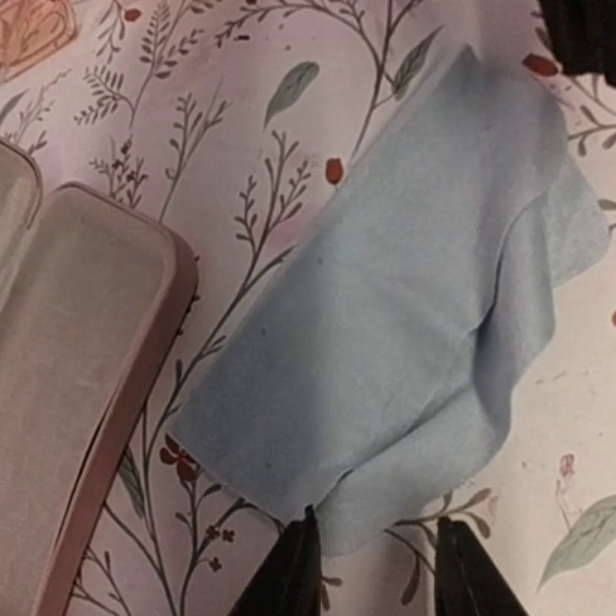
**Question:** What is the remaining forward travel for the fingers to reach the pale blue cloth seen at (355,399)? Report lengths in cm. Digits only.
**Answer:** 3.7

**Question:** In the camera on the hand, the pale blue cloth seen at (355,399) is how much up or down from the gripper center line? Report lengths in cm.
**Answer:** 0.8 up

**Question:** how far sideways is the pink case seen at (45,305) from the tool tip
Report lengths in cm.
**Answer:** 11.5 to the left

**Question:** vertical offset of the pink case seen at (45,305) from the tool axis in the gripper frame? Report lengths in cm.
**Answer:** 1.5 up

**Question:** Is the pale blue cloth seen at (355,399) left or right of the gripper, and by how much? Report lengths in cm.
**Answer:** 0.5 to the left

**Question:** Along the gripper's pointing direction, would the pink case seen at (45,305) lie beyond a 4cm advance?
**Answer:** Yes.

